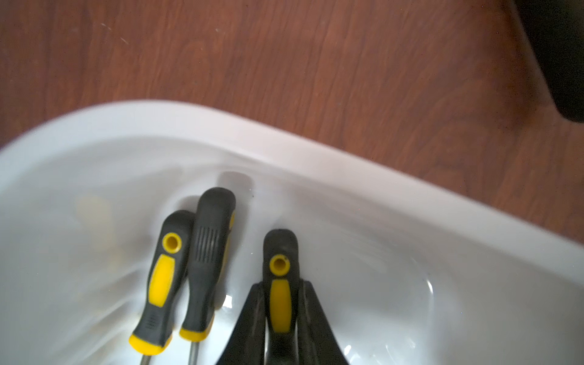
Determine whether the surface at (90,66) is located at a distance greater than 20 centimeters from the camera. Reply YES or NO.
NO
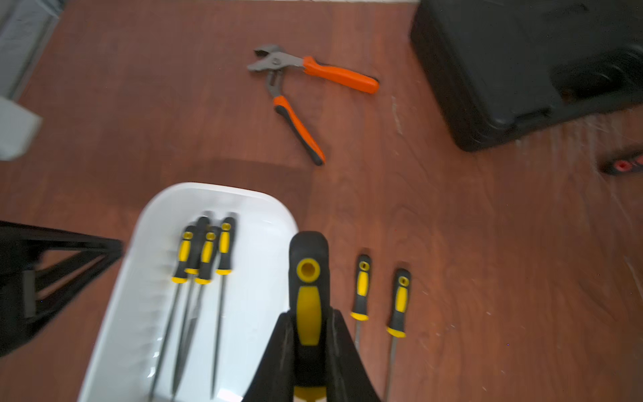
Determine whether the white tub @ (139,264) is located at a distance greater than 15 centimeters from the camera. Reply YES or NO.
YES
